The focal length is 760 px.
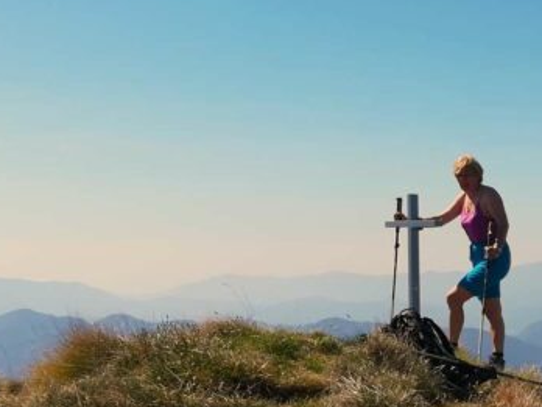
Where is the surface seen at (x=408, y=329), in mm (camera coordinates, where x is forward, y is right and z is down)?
(10997, 2008, 1880)

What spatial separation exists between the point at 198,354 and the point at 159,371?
2.01 feet

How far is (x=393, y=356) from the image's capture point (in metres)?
10.3

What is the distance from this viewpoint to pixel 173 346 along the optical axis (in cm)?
1016

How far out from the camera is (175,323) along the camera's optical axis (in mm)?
11444

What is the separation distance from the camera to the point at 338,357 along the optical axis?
10.2 meters

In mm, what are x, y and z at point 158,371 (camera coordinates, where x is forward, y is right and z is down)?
(9410, -1215, 1982)

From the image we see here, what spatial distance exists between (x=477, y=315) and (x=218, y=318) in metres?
4.34

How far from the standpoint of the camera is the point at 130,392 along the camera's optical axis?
878 centimetres

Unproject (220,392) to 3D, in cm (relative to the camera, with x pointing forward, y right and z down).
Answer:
(912, -52, 219)

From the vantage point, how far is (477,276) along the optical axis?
37.0 feet

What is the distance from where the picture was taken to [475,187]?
11.4 m

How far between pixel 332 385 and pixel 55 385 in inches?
117

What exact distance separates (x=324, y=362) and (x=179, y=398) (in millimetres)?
2167

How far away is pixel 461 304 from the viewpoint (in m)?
11.6

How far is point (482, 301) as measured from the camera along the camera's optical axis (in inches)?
443

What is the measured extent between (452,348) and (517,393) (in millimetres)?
1727
